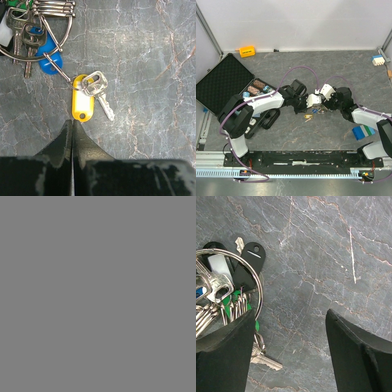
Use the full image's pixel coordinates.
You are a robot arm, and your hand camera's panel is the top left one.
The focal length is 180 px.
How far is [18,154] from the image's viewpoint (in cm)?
18.3

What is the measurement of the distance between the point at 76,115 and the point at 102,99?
0.103ft

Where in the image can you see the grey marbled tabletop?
[164, 61]

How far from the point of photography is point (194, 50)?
19.1cm

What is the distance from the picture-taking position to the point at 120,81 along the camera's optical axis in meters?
0.186

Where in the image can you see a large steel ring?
(31, 59)

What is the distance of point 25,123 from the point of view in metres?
0.179

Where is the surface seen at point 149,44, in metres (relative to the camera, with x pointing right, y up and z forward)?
(0.050, 0.053, 0.184)

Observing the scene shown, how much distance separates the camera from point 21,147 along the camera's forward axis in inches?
7.17

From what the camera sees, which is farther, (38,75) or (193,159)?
(193,159)

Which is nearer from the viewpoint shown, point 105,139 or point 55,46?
point 55,46

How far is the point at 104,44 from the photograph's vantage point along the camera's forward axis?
0.177 m

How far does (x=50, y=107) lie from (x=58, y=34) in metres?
0.073

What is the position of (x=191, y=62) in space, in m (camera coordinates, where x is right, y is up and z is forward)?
(0.093, 0.036, 0.193)

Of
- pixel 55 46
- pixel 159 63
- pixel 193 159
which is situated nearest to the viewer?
pixel 55 46

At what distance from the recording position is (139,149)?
201 mm

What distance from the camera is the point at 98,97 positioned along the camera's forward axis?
182mm

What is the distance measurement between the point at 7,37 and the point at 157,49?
0.148m
